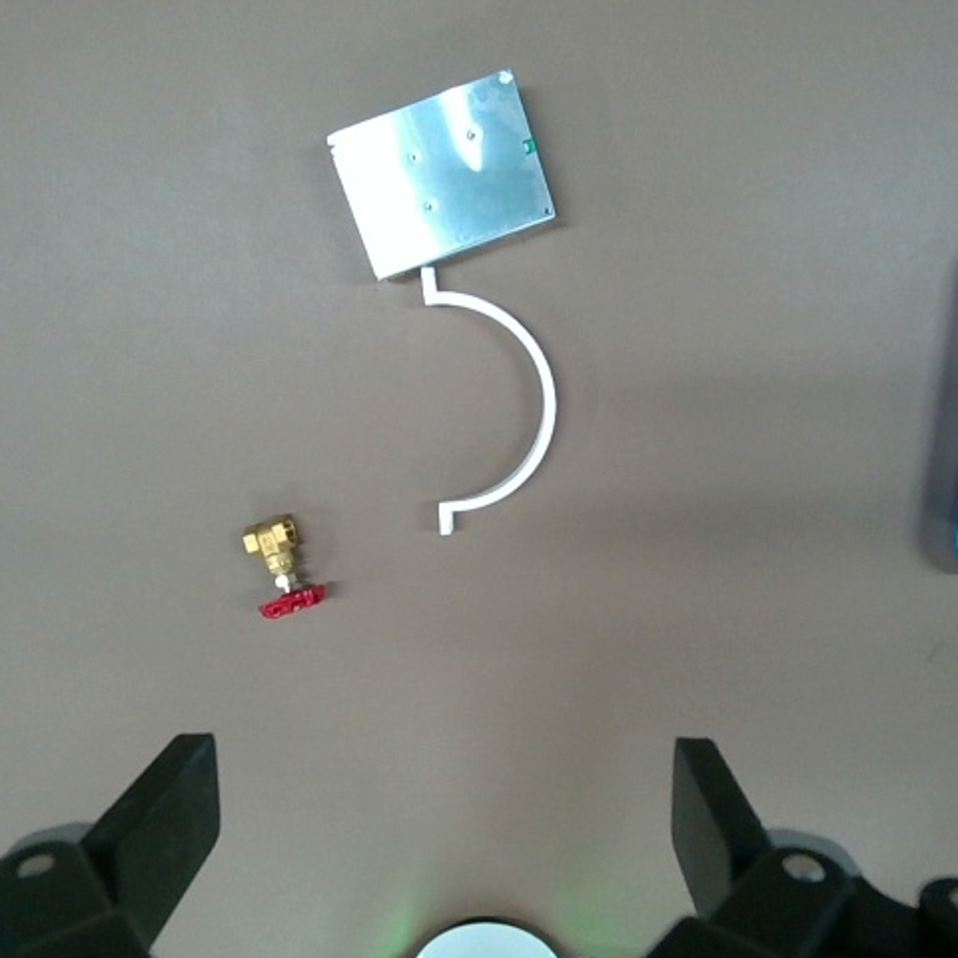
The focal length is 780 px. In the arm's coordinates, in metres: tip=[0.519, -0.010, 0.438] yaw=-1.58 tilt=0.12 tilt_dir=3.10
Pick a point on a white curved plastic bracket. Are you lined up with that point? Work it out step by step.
White curved plastic bracket: pixel (436, 298)
Going straight down, the gripper lands at: (481, 452)
Offset right in the image ~ -0.030 m
Offset up in the image ~ 0.116 m
Image right, in the arm's axes = (cos(yaw), sin(yaw)) = (cos(-1.58), sin(-1.58)) = (-0.009, -1.000)
Image up, in the arm's axes = (-sin(yaw), cos(yaw)) = (1.000, -0.009)
Move = offset right * image right + offset up * image up = -0.030 * (-0.009, -1.000) + 0.116 * (1.000, -0.009) = (0.116, 0.029) m
Target = tip + move = (0.519, -0.010) + (0.116, 0.029) = (0.635, 0.019) m
Length of the move = sqrt(0.116**2 + 0.029**2) = 0.120 m
Lined up (within 0.02 m)? 0.120 >= 0.02, so no
